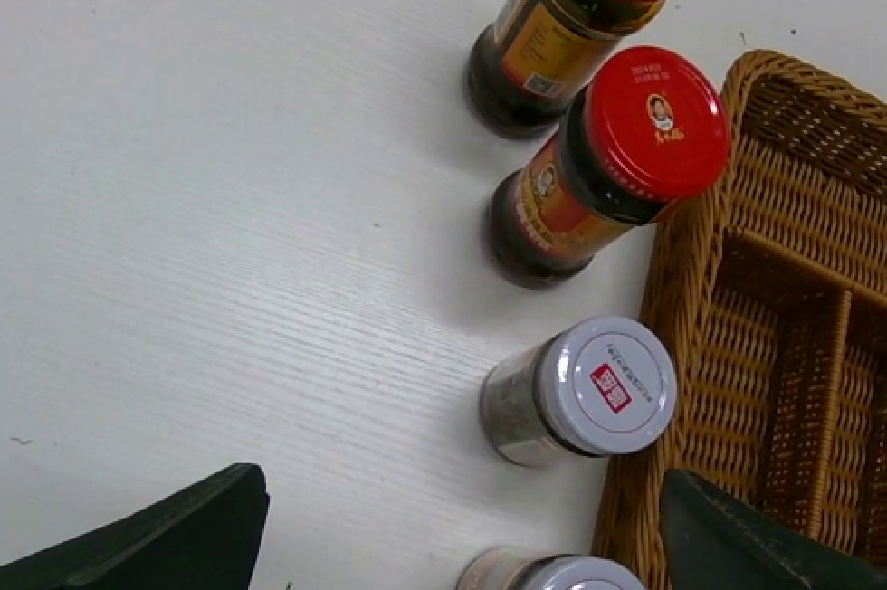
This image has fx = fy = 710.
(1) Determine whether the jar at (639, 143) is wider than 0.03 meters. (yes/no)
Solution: Yes
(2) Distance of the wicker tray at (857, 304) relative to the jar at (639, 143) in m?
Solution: 0.22 meters
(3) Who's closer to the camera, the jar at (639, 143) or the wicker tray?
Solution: The jar
